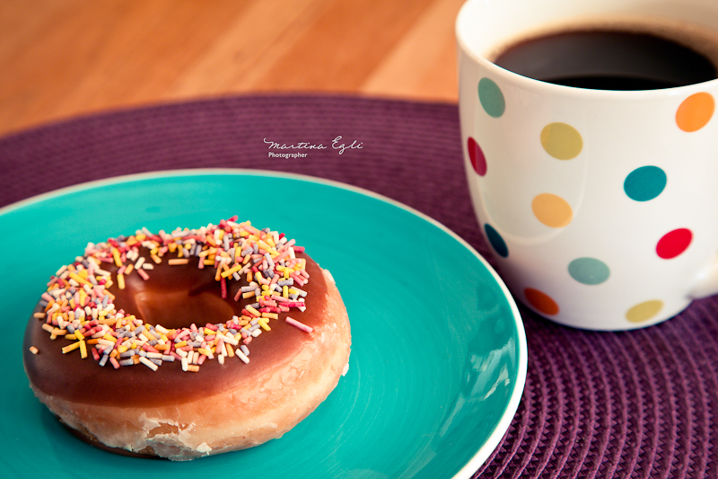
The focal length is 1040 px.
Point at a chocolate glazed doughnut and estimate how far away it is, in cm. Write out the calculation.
Location: (188, 341)
Edge pixels: (23, 358), (346, 323)
Size in pixels = √((346 - 23)² + (358 - 323)²) = 325 px
True size ≈ 9.4 cm
Distance from the camera = focal length × true size / size in pixels = 1040 × 9.4 / 325 = 30.1 cm
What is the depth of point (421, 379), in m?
0.312
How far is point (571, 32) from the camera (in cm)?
34.4
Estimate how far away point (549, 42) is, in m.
0.341
